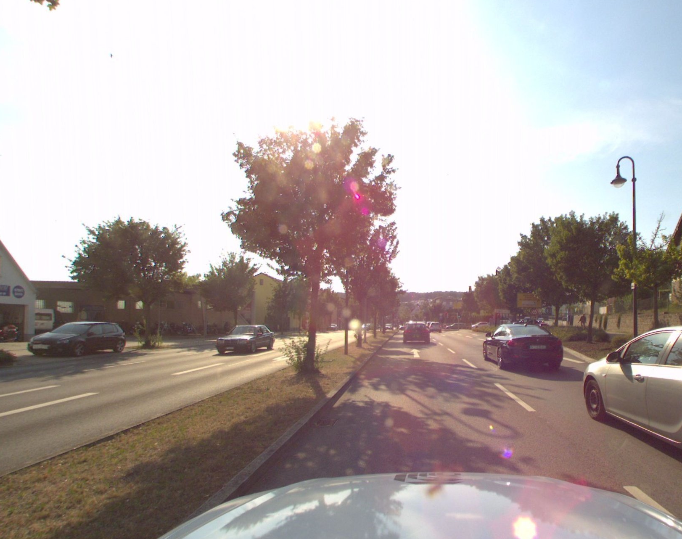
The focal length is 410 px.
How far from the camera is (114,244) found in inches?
956

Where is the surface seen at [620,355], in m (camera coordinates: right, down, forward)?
(3.54, 1.04, 4.51)

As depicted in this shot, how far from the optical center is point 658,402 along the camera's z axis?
3.66 meters

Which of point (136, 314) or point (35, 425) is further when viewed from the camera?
point (136, 314)

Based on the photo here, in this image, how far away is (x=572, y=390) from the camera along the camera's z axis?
7559 mm

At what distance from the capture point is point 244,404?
713 cm

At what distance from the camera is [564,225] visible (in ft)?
64.7

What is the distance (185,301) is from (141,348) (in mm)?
30689

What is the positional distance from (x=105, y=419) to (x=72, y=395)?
3428mm

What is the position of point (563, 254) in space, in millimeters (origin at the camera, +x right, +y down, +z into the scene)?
(10878, -791, 18464)

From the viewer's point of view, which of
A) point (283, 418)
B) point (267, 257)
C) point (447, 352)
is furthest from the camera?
point (447, 352)

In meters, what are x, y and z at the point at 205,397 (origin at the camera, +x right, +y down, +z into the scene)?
(-2.56, 2.52, 8.45)

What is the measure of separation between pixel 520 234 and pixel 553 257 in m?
10.3

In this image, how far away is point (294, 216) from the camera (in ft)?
27.6

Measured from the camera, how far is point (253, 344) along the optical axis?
21.2m

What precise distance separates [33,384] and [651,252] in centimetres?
1700

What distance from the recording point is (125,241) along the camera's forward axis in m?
24.3

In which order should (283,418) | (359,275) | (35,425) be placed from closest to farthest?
(283,418)
(35,425)
(359,275)

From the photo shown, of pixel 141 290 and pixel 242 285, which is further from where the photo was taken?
pixel 242 285

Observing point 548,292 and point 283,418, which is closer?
point 283,418

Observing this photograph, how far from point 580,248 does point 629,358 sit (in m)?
16.5

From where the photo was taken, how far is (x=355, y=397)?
798cm

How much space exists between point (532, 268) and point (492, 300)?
20.8 metres
